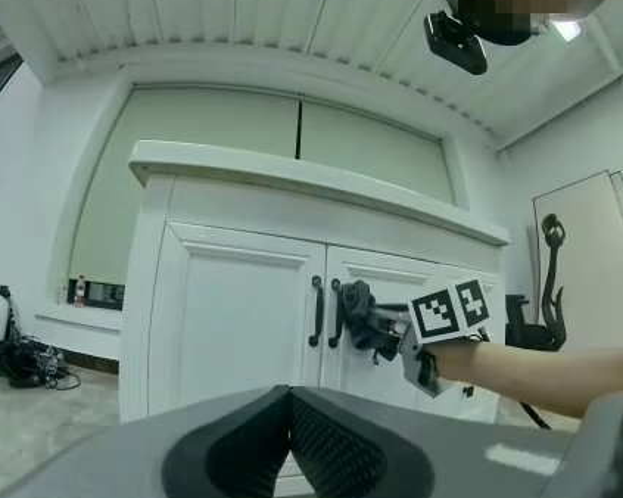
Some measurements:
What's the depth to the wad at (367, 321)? Close to 36.0 cm.
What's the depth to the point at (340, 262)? Close to 41.3 cm.
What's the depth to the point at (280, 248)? Close to 37.9 cm.
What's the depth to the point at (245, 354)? Close to 31.6 cm.
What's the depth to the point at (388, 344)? Close to 33.2 cm.
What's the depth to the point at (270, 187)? Close to 39.9 cm.
